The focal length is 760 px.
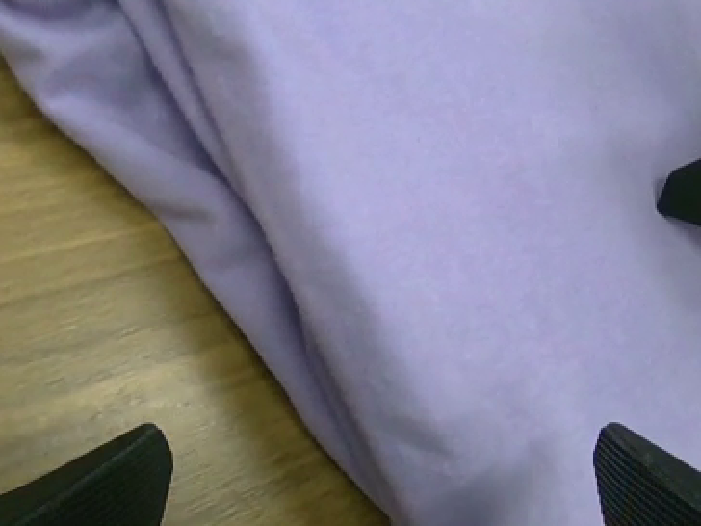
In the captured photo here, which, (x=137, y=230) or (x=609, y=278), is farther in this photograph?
(x=609, y=278)

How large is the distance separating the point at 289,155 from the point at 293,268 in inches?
0.86

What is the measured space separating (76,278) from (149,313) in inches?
0.63

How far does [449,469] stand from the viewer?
154mm

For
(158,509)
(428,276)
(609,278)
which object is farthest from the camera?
(609,278)

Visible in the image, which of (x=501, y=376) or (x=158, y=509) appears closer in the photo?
(x=158, y=509)

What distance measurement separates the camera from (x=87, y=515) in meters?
0.112

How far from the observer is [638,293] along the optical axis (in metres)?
0.207

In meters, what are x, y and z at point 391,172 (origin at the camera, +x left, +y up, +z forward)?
(-0.009, 0.019, 0.164)

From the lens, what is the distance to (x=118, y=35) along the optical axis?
15.6 cm

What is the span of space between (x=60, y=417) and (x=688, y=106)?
21.2 centimetres

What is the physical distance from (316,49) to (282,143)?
0.95 inches

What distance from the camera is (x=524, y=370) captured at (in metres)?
0.172

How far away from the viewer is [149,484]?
13.7 cm

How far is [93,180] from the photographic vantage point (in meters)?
0.168

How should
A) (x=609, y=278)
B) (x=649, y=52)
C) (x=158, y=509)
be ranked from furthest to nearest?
(x=649, y=52), (x=609, y=278), (x=158, y=509)

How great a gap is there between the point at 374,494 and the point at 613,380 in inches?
2.80

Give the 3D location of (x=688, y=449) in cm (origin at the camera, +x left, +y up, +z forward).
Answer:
(-9.7, -5.4, 20.6)

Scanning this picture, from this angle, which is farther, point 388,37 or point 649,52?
point 649,52

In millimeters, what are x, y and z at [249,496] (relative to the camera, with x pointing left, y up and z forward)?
(22, -51, 163)

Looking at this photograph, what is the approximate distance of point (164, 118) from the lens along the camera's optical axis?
16.1 centimetres

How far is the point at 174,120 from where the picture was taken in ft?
0.530

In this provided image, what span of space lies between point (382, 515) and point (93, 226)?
9.3 centimetres
